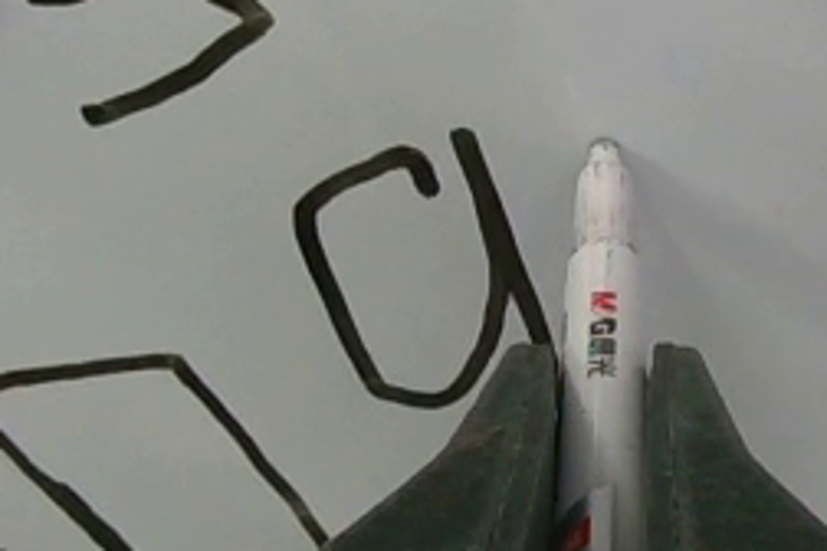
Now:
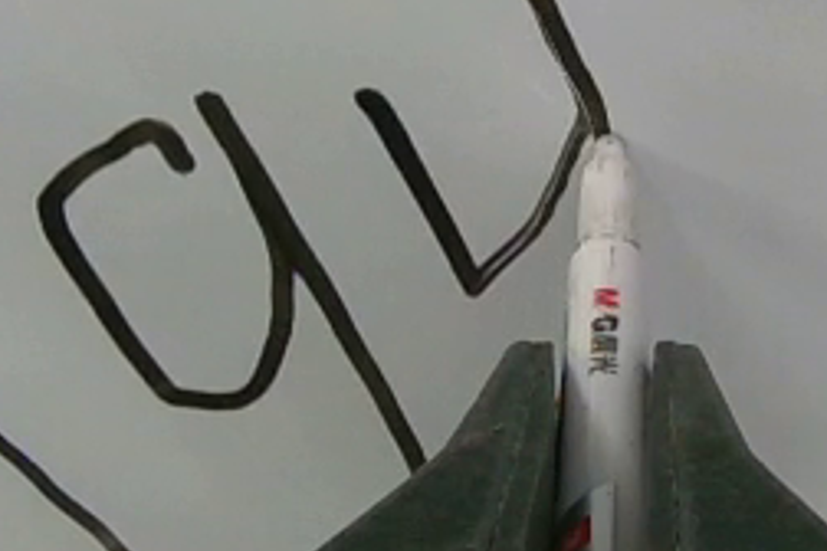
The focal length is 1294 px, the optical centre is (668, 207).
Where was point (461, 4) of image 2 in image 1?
[703, 67]
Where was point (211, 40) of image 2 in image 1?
[475, 82]
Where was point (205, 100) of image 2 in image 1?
[459, 134]
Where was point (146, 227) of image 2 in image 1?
[384, 240]
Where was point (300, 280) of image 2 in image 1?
[513, 300]
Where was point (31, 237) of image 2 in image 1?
[283, 238]
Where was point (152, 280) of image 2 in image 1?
[385, 285]
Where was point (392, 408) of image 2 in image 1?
hidden
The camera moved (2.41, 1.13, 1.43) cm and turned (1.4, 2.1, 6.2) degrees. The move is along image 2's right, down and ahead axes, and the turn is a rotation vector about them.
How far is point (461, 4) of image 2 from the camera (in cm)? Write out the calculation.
Match in image 1: (703, 67)
Lens distortion: small
Corrected for the turn = (703, 67) rotated by (-1.4, -2.1, -6.2) degrees = (642, 98)
Shift in x = 642 − 461 = 181 px
Pixels from centre = 642 − 668 = -26 px
Depth = (focal length × move right − pixels from centre × move ahead) / shift = (1294 × 2.41 − (-26) × 1.43) / 181 = (3118.54 − (-37.18)) / 181 = 3155.72 / 181 = 17.4 cm
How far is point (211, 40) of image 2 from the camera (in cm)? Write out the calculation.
Match in image 1: (475, 82)
Lens distortion: small
Corrected for the turn = (475, 82) rotated by (-1.4, -2.1, -6.2) degrees = (416, 137)
Shift in x = 416 − 211 = 205 px
Pixels from centre = 416 − 668 = -252 px
Depth = (focal length × move right − pixels from centre × move ahead) / shift = (1294 × 2.41 − (-252) × 1.43) / 205 = (3118.54 − (-360.36)) / 205 = 3478.9 / 205 = 17.0 cm
